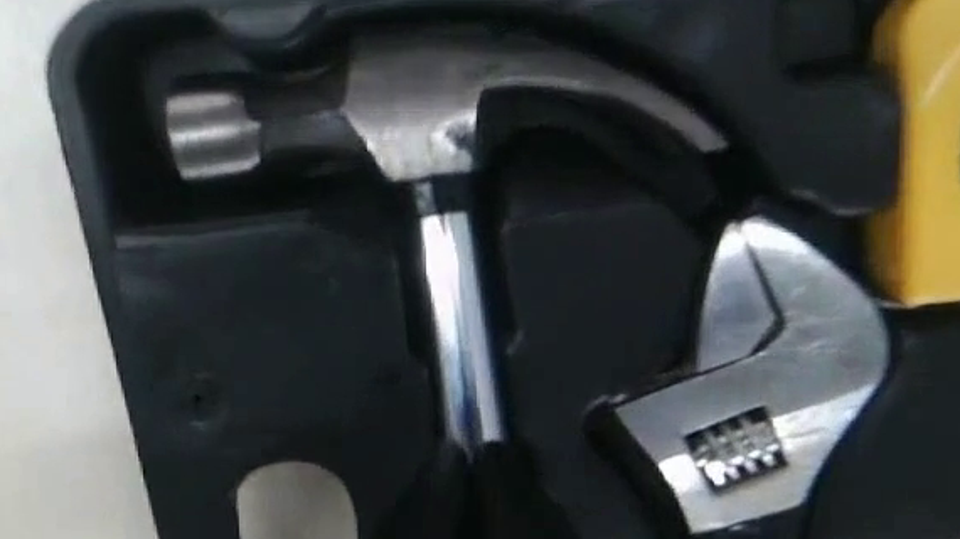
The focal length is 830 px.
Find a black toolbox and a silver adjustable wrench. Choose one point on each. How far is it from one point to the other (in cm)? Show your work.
Black toolbox: pixel (256, 292), depth ≈ 14.3 cm
Silver adjustable wrench: pixel (743, 435), depth ≈ 15.5 cm
Difference across the image ≈ 9.1 cm
Depth difference = 15.5 - 14.3 = 1.2 cm
Straight-line distance = sqrt(difference across the image^2 + depth difference^2) = sqrt(9.1^2 + 1.2^2) = 9.2 cm
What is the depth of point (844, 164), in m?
0.146
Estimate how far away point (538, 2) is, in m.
0.139
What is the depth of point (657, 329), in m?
0.153
